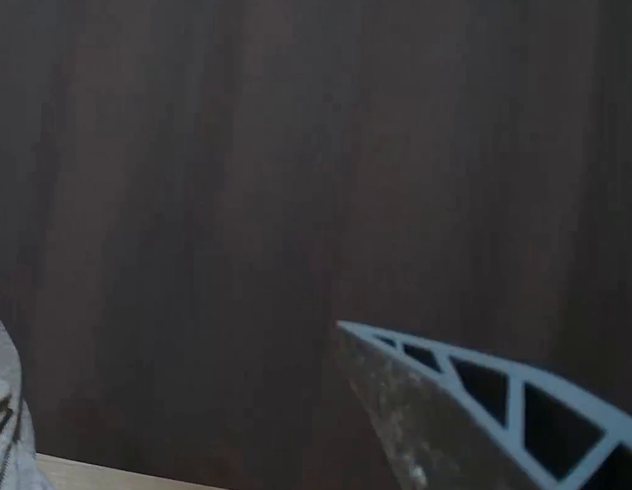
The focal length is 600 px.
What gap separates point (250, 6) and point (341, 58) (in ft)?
0.550

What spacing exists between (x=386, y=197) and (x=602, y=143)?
0.362m

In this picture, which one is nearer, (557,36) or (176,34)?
(176,34)

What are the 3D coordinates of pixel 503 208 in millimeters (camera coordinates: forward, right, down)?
(1029, 299, -56)

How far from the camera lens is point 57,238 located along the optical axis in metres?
0.911

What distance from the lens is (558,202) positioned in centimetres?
102.5

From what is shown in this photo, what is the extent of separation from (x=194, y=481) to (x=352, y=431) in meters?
0.271

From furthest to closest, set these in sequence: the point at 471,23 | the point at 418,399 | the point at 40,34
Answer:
the point at 471,23 → the point at 40,34 → the point at 418,399

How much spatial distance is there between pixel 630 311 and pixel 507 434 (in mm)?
1112

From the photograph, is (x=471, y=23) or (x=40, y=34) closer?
(x=40, y=34)

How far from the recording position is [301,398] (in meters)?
1.023

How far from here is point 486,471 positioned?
80 mm

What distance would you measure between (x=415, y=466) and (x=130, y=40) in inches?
36.08

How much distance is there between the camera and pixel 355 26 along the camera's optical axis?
96.6 centimetres

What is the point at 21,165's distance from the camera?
2.910 ft

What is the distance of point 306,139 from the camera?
97.5 centimetres

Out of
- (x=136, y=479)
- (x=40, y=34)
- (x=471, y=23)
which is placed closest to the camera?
(x=136, y=479)

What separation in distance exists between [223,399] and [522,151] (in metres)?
0.619

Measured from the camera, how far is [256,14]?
0.940 meters

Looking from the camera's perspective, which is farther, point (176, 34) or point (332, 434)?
point (332, 434)

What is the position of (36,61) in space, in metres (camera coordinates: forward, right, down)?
(0.867, -0.434, -0.290)

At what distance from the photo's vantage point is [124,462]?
974 mm

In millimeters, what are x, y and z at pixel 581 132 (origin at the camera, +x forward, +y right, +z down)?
(1017, 424, -173)
